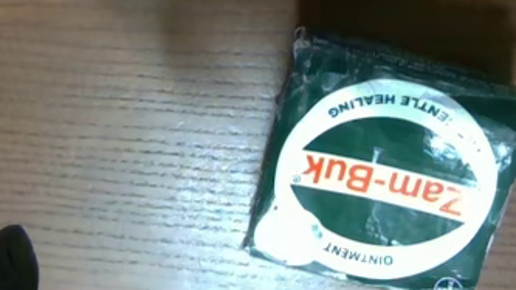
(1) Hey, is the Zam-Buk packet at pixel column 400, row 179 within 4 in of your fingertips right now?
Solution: Yes.
